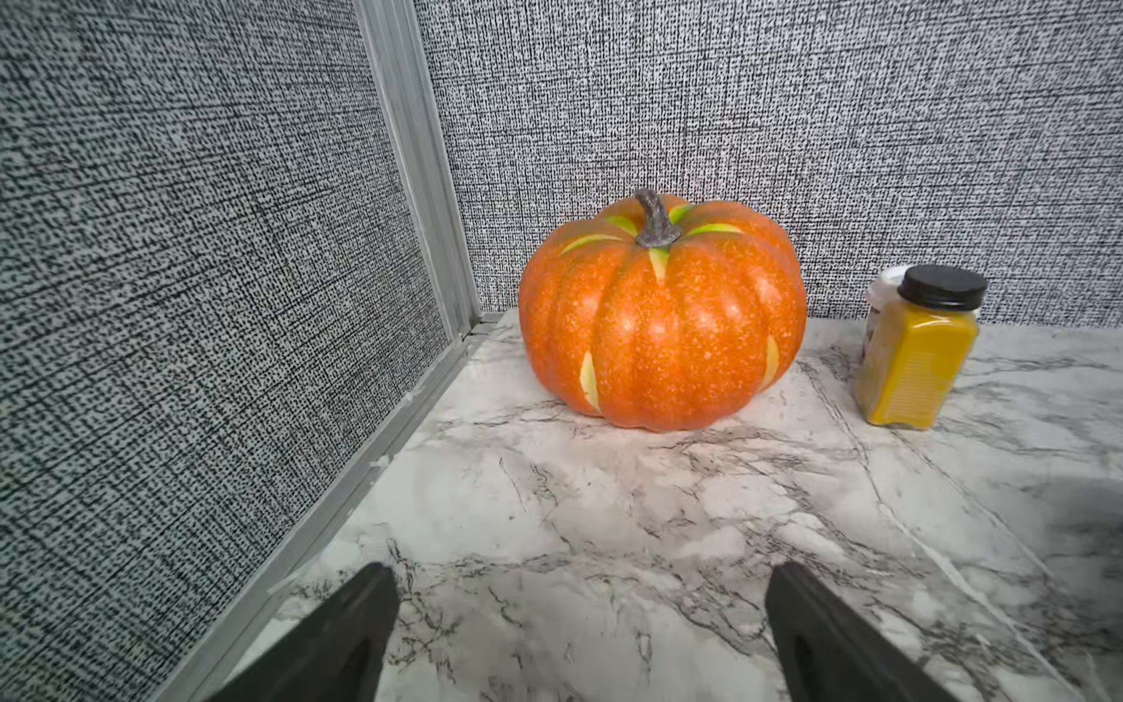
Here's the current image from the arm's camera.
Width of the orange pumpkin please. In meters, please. Something like 0.19m.
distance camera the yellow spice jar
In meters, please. Roughly 0.26m from the viewpoint.
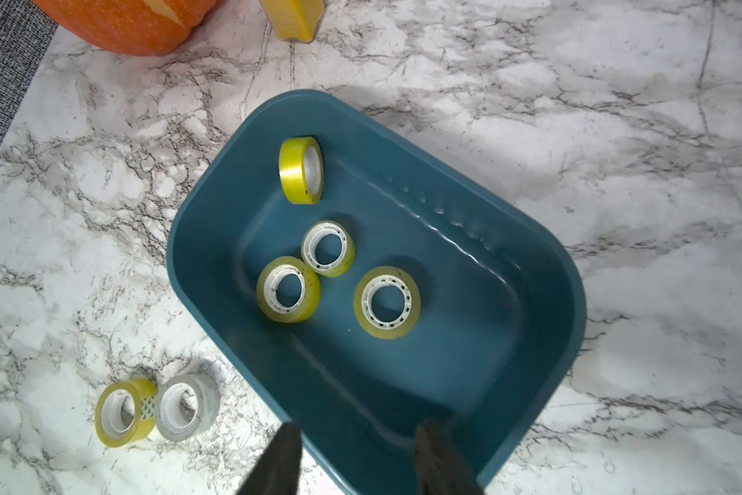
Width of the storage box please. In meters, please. Something like 0.17m.
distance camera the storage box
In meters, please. Roughly 0.22m from the viewpoint.
